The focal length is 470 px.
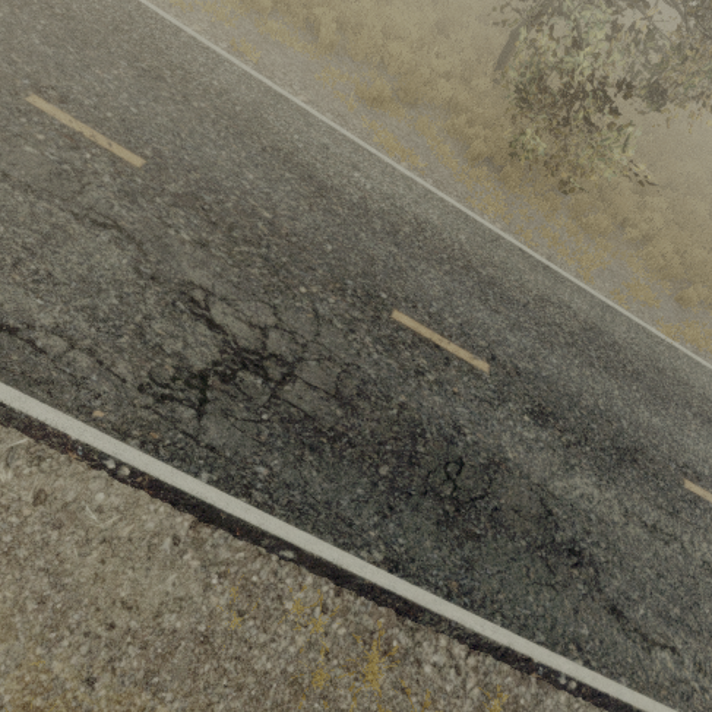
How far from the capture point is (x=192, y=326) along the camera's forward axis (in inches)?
222

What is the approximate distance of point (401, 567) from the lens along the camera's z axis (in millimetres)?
5339

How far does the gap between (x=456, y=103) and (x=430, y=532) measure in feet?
33.6

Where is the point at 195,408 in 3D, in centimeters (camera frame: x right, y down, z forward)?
(-185, 61, 519)

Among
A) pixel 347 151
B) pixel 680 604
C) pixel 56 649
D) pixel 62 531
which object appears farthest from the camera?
pixel 347 151

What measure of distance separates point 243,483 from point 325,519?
1.03m

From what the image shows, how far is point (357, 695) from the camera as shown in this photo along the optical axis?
4600mm

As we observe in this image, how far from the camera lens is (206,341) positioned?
564 centimetres

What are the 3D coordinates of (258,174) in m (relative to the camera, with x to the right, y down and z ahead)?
(-1.55, -2.78, 7.46)

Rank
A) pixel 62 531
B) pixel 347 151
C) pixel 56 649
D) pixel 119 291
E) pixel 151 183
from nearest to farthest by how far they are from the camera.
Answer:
1. pixel 56 649
2. pixel 62 531
3. pixel 119 291
4. pixel 151 183
5. pixel 347 151

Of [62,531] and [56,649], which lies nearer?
[56,649]

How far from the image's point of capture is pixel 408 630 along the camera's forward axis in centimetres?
515

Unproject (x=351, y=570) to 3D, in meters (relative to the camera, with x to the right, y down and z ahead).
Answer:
(-0.06, 2.43, 5.09)

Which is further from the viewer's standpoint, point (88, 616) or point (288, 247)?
point (288, 247)

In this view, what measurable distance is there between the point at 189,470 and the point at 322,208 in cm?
475

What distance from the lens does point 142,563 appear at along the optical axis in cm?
435

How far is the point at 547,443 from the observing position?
23.8ft

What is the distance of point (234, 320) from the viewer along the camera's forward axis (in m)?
5.94

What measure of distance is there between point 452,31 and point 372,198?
27.5ft

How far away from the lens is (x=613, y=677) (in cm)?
584

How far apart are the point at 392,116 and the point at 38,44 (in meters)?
6.50

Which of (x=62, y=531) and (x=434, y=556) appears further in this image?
(x=434, y=556)

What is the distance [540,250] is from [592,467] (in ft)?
16.3
